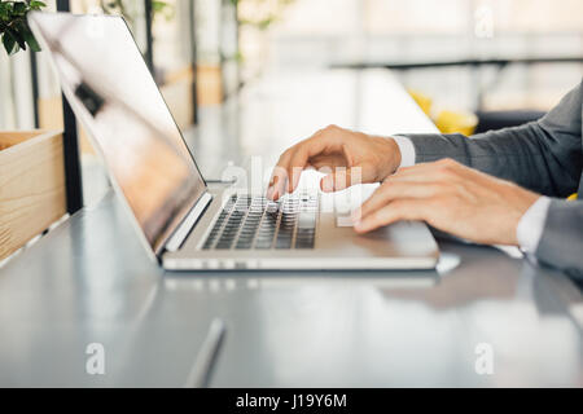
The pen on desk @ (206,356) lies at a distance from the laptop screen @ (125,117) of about 29 cm.
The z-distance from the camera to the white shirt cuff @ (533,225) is 87 cm.
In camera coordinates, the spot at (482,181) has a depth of 91 cm.
